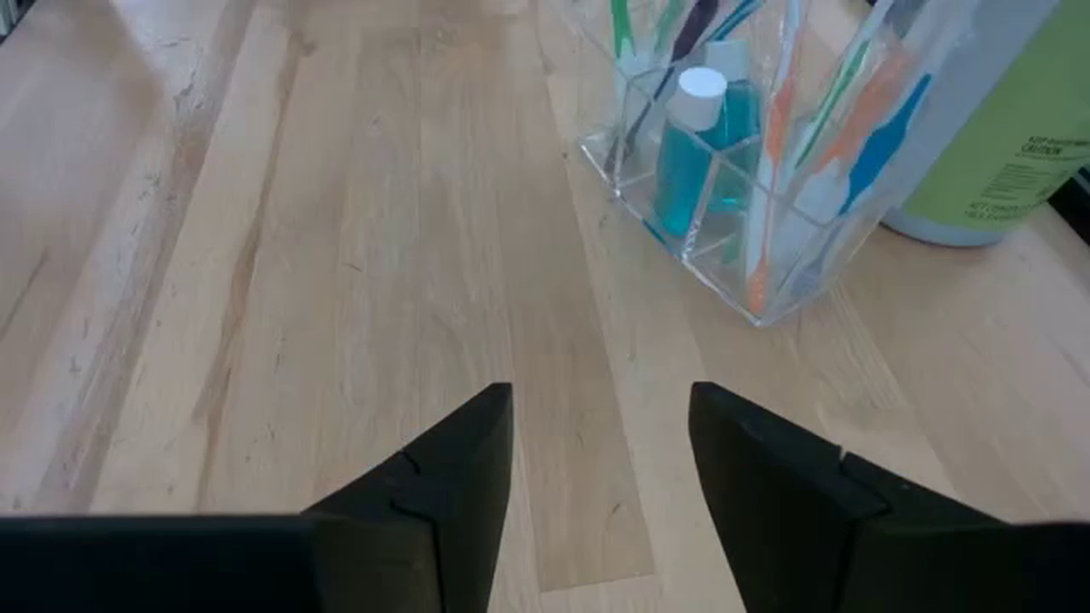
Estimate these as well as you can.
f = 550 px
Question: From end to end, how long is the small blue bottle near column 694, row 104? Give it in meters. Leave out the unit.
Answer: 0.091

Question: Give me the depth of the small blue bottle near column 694, row 104. Give it in meters. Leave out the unit.
Answer: 0.258

Question: How much distance lies between the small blue bottle near column 694, row 104 and the green label near column 1015, row 152, point to point? Give it in meters. Leave out the unit.
Answer: 0.161

Question: What's the depth to the green label? Give it in meters. Leave out the unit.
Answer: 0.266

